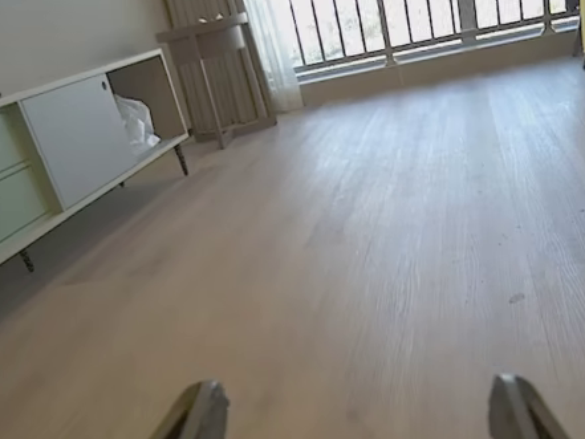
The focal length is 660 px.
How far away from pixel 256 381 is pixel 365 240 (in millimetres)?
564

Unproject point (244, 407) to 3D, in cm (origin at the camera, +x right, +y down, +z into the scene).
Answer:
(-7.6, 30.3, 103.8)

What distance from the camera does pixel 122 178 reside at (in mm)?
2163

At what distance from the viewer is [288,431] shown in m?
0.948

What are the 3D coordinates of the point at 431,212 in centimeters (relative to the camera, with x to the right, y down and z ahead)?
(35.1, -1.6, 162.7)

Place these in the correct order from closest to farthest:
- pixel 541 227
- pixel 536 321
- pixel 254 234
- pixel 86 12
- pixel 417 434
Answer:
pixel 417 434 < pixel 536 321 < pixel 541 227 < pixel 254 234 < pixel 86 12

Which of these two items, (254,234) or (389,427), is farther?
(254,234)

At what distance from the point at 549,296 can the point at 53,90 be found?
143.6 centimetres

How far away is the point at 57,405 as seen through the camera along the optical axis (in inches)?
47.54

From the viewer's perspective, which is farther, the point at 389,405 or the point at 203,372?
the point at 203,372

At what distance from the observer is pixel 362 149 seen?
2384 millimetres

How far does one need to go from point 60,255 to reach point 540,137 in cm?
151.8

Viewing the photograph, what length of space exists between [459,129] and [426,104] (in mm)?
532

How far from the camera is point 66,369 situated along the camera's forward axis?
1.337m

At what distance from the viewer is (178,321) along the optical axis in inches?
55.56

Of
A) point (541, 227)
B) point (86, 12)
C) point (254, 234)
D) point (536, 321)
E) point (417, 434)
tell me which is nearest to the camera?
point (417, 434)

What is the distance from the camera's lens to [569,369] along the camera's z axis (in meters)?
0.910

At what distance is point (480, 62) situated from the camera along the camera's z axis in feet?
10.817

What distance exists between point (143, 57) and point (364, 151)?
833 millimetres

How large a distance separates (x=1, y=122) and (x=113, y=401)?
2.907 ft

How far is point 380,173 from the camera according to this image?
2.047 metres

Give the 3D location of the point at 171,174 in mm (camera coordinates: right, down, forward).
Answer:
(-479, -175, 2729)
